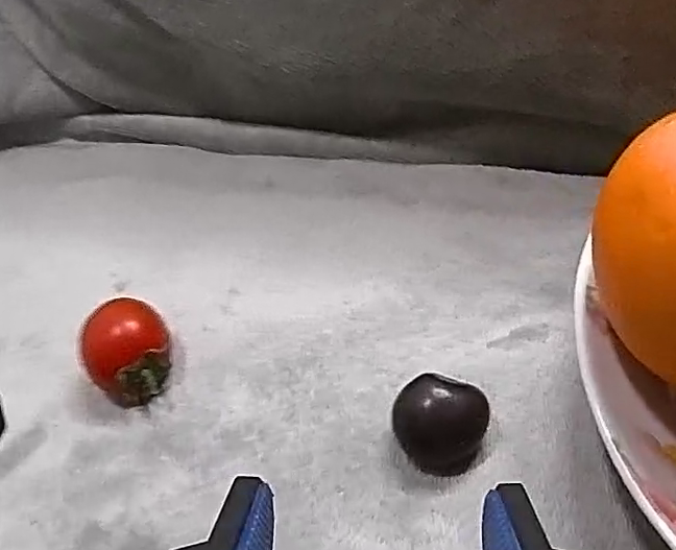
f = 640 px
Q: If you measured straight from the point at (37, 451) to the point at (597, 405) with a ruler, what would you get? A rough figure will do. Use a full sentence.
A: Going straight from the point at (37, 451) to the point at (597, 405) covers 7 inches.
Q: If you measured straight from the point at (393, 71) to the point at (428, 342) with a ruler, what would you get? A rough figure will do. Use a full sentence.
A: Going straight from the point at (393, 71) to the point at (428, 342) covers 4 inches.
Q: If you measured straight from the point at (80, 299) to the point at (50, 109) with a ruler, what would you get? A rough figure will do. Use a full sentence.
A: Going straight from the point at (80, 299) to the point at (50, 109) covers 7 inches.
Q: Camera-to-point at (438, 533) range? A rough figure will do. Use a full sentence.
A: Looking through the camera, the point at (438, 533) is about 6 inches away.
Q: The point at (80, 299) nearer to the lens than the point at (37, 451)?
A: Nope
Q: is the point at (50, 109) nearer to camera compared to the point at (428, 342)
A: Nope
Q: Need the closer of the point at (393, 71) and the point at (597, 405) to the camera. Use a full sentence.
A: Weighing the point at (393, 71) against the point at (597, 405) for camera distance, the nearer is the point at (597, 405).
